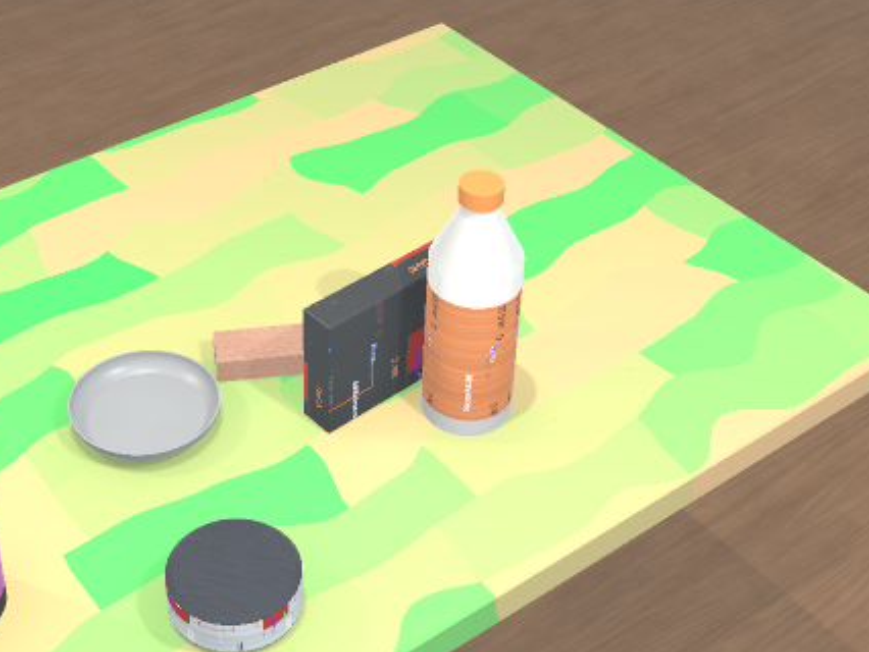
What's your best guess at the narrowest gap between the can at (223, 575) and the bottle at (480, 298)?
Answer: About 16.5 centimeters.
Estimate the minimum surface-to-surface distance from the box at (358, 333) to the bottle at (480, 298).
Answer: About 0.7 centimeters.
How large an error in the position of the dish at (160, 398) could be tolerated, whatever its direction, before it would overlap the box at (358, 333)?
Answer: About 5.9 centimeters.
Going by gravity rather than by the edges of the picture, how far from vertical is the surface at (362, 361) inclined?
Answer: About 0 deg.
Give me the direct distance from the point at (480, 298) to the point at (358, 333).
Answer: About 9.4 centimeters.
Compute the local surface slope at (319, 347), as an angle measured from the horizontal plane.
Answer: About 90 deg.
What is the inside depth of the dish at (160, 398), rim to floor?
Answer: About 1.3 centimeters.
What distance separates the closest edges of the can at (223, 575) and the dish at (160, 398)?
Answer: About 8.4 centimeters.
